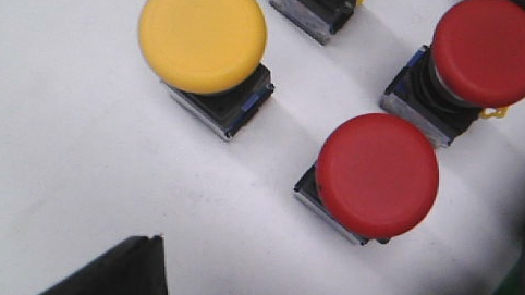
Which is horizontally closer to the right edge of the image, the red button @ 377,170 or the yellow button @ 203,28?
=> The red button.
After rotating the image 180 degrees, is the yellow button @ 203,28 on the left or right of the red button @ 377,170?
=> Right.
